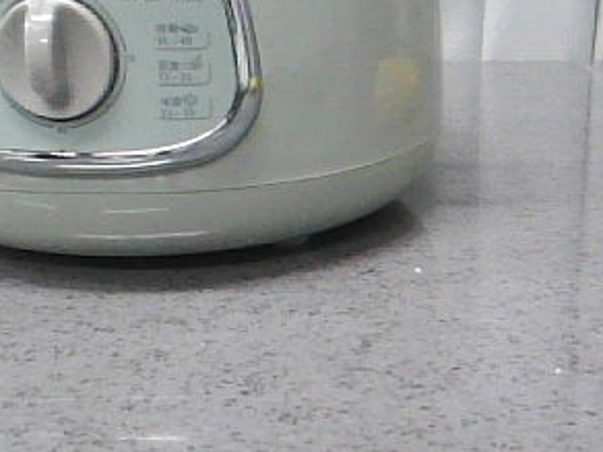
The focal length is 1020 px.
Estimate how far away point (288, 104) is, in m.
0.356
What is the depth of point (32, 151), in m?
0.337
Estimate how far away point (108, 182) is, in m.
0.348
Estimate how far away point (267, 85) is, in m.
0.350
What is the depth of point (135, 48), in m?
0.327
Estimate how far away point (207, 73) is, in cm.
33.4
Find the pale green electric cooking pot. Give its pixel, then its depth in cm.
(93, 58), 32.4 cm
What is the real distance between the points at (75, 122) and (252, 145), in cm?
6.0
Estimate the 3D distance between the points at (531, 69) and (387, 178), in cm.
47.8
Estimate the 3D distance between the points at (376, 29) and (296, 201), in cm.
7.0
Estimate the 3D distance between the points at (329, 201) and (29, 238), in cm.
10.9
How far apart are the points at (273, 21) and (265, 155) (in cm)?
4.5
